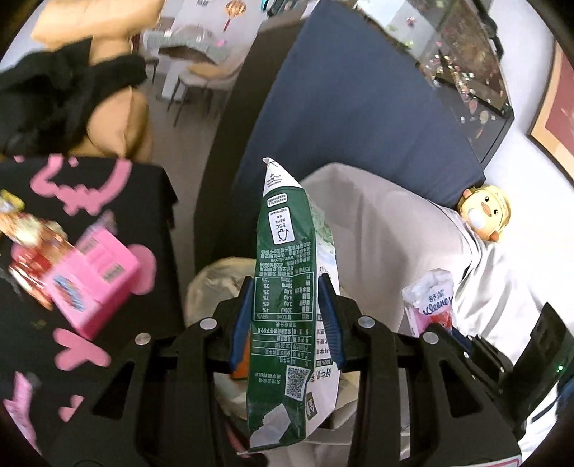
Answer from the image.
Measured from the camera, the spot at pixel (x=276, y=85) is 28 cm away.
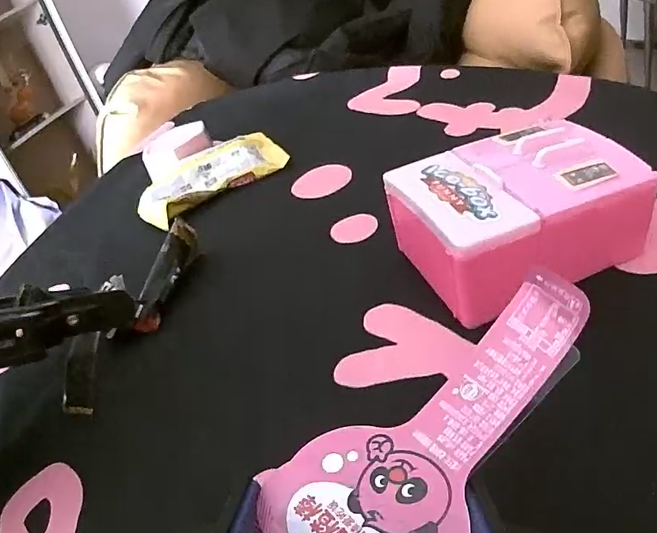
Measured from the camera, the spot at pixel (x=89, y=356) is 25 cm away.
